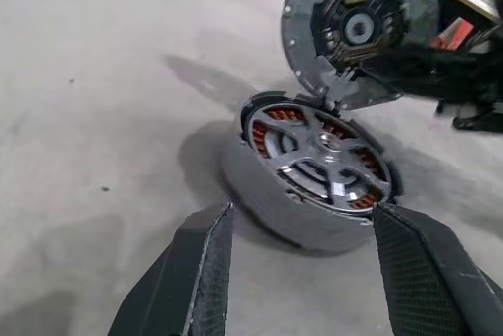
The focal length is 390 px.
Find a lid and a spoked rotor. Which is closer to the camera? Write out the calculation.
Lid: at (361, 23), depth ~ 22.7 cm
Spoked rotor: at (329, 155), depth ~ 20.3 cm
Compare the depths: 20.3 < 22.7
Answer: spoked rotor
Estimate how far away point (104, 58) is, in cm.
22.3
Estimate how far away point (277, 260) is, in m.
0.170
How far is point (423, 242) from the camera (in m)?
0.075
